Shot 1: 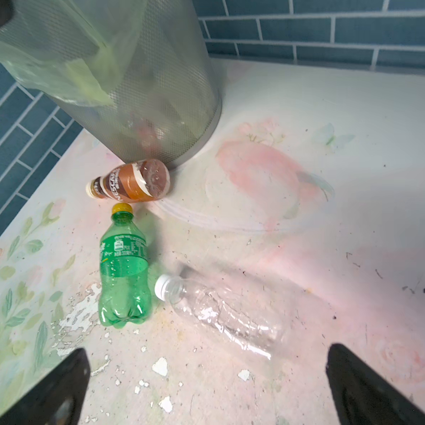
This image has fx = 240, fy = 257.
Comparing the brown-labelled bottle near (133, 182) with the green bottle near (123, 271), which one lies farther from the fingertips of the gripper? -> The brown-labelled bottle.
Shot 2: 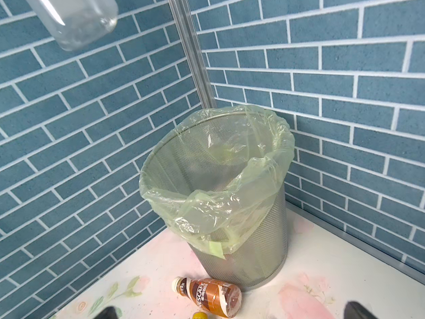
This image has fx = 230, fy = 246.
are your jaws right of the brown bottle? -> Yes.
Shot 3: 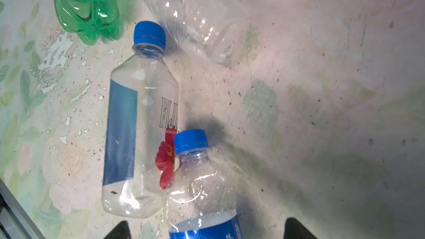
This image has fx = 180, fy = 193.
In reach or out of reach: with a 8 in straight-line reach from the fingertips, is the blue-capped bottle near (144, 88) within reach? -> Yes.
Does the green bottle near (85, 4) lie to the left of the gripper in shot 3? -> Yes.
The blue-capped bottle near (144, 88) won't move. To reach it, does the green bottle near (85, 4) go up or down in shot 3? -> Down.
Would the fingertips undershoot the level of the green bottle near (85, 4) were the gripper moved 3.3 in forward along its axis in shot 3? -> Yes.
